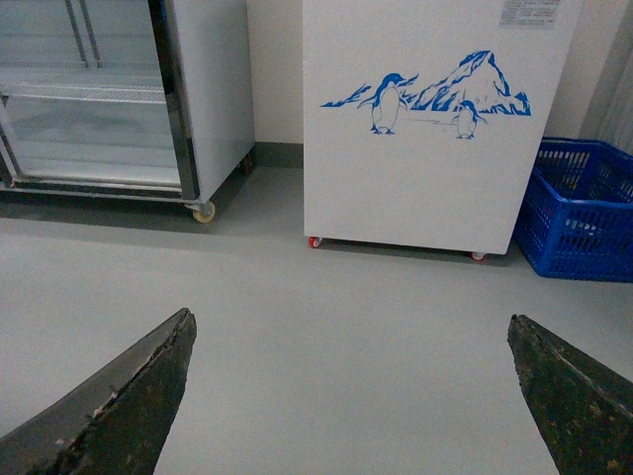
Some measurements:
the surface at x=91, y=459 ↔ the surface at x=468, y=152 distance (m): 0.825
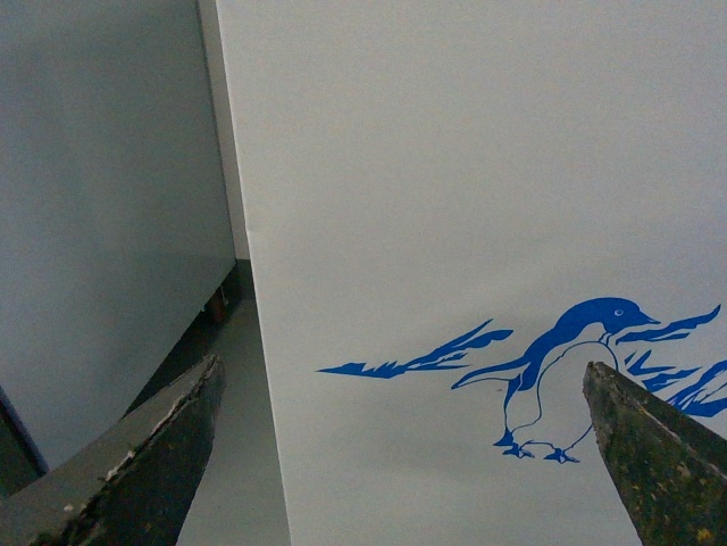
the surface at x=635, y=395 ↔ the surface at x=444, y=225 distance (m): 0.151
